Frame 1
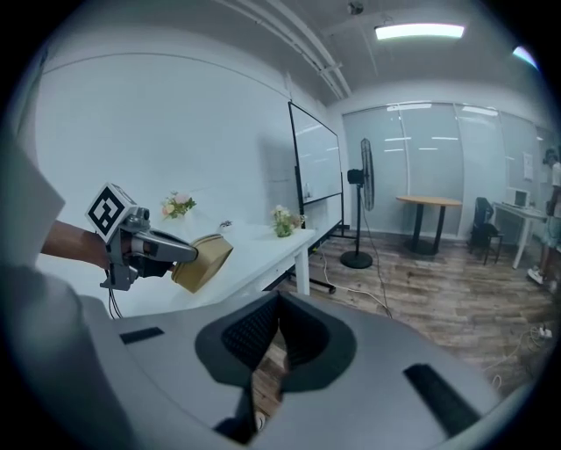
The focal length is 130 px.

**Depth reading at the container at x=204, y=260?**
Approx. 0.212 m

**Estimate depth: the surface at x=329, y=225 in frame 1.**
Approx. 2.391 m

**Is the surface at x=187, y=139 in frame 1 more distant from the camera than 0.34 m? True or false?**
True

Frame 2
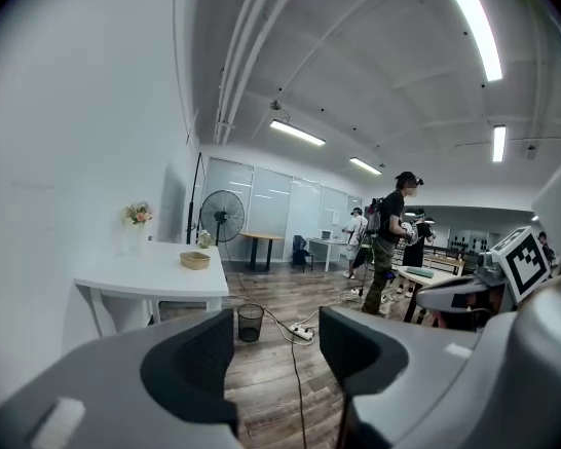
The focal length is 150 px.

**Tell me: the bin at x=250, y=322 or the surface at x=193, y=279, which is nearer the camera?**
The surface at x=193, y=279

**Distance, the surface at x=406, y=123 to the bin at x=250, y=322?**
Approx. 4.968 m

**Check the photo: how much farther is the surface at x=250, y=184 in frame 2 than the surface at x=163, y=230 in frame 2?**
Approx. 2.286 m

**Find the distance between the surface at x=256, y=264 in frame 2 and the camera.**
Approx. 3.625 m

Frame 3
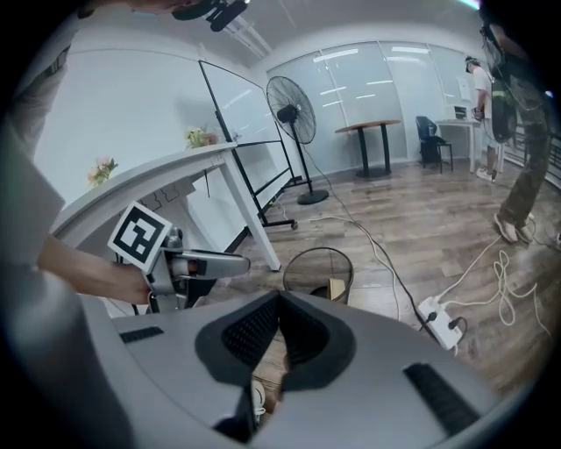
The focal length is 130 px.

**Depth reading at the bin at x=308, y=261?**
Approx. 0.542 m

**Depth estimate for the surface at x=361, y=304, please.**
Approx. 0.488 m

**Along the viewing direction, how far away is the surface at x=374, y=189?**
Approx. 1.339 m

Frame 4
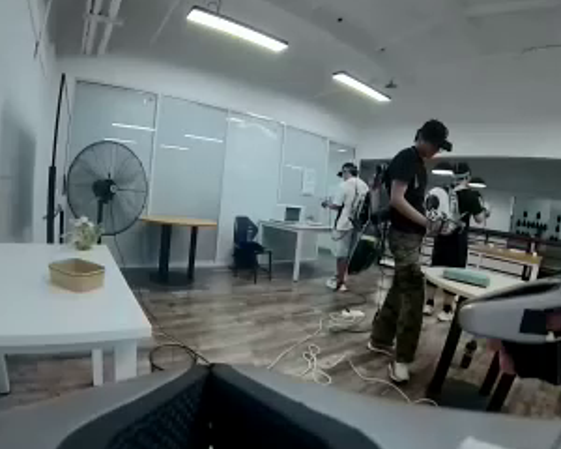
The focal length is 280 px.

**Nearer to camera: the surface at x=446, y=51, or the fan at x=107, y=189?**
The fan at x=107, y=189

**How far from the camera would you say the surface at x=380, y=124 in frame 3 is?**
Approx. 1.315 m

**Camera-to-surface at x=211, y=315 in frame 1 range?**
Approx. 0.066 m

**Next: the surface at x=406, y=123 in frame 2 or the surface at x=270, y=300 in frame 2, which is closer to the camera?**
The surface at x=270, y=300 in frame 2

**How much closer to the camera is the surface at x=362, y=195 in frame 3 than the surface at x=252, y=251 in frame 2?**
1.970 m

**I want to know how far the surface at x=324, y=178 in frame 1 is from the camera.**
Approx. 1.424 m

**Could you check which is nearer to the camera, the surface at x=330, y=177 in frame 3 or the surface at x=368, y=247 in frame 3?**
The surface at x=368, y=247 in frame 3

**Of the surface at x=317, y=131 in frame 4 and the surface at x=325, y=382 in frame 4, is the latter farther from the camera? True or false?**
False

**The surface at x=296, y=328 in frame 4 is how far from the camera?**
Approx. 2.412 m

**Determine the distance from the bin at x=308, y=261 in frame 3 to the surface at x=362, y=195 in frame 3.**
Approx. 1.179 m

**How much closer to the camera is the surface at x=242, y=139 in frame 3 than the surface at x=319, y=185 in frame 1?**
0.293 m

